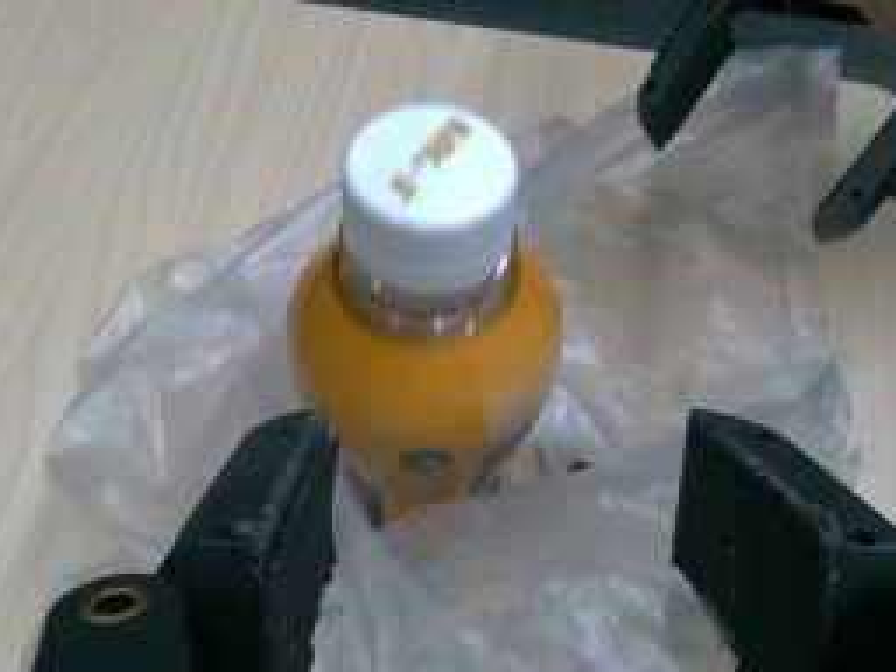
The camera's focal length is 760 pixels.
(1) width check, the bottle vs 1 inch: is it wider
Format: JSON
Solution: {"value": true}
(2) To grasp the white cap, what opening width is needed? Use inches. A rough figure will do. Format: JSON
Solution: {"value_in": 1}
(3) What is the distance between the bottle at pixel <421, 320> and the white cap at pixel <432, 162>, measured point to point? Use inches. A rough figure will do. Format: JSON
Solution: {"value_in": 1}
